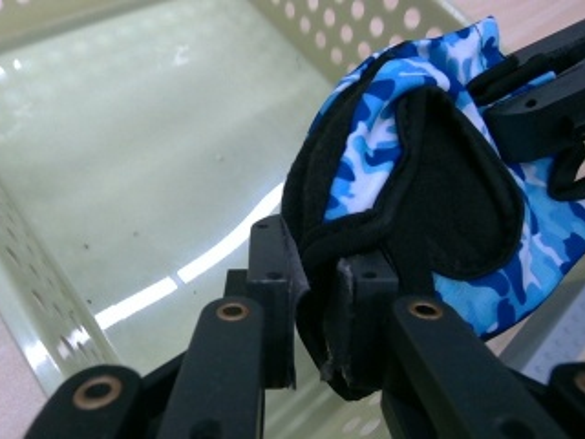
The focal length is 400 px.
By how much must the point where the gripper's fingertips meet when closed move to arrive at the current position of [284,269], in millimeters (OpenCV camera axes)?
(-6, 2, -35)

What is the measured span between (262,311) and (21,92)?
0.214 meters

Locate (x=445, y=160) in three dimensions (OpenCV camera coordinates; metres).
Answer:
(0.035, -0.014, 0.093)

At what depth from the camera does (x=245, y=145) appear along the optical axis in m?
0.226

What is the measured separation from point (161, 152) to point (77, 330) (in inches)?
4.01

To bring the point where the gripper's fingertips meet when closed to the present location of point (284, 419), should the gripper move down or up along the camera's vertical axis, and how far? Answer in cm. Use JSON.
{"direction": "down", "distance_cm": 7.8}

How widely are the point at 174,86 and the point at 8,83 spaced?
8.8 cm

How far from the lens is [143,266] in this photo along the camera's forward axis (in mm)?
182

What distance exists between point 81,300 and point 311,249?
0.428 ft

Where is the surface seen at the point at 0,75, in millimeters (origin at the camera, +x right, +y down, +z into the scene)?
(-158, -78, 206)

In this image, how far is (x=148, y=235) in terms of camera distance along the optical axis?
0.189 m

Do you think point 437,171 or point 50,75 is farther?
point 50,75

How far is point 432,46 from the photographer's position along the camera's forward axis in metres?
0.112

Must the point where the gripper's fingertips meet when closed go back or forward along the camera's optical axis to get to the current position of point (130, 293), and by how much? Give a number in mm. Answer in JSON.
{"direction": "forward", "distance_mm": 61}

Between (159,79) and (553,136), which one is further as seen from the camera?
(159,79)

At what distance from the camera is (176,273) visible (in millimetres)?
184

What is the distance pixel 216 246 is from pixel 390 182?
0.126m

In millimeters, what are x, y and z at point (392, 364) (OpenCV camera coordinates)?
(18, 26, 71)

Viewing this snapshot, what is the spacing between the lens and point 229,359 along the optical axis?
5.7cm

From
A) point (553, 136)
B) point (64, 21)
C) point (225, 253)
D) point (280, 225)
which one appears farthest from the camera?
point (64, 21)

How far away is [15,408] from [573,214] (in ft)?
0.689

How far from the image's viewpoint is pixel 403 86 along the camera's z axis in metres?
0.086

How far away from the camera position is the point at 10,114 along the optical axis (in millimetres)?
198

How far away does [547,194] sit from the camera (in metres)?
0.130

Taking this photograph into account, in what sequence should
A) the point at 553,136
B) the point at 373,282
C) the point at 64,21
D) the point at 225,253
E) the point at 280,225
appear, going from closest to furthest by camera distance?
1. the point at 373,282
2. the point at 280,225
3. the point at 553,136
4. the point at 225,253
5. the point at 64,21

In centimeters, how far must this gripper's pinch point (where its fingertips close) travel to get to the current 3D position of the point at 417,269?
3.6
